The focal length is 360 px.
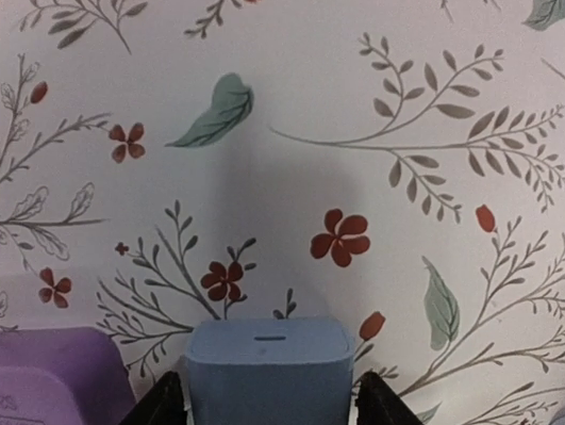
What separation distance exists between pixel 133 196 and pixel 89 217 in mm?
16

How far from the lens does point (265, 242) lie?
0.102 metres

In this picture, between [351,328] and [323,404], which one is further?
[351,328]

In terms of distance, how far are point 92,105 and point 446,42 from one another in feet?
0.368

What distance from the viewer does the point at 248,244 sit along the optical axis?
0.102m

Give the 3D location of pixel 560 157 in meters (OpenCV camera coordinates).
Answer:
(0.099, -0.019, 0.102)

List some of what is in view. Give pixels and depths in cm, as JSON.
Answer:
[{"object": "table", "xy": [284, 115], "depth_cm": 9.9}]

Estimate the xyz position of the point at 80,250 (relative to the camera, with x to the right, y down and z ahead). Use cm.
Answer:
(-6.3, 1.2, 10.1)

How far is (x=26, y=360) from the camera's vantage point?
77 mm

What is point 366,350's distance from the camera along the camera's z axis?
10.5 cm

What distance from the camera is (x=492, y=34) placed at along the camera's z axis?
0.322 ft

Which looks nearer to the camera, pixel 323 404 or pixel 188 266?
pixel 323 404

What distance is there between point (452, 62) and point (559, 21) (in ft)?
0.194

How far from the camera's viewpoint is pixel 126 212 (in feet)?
0.328

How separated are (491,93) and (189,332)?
0.398 ft

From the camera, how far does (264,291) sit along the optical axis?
0.103 metres

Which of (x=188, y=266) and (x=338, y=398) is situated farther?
(x=188, y=266)

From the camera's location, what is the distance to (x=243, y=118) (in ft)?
0.324
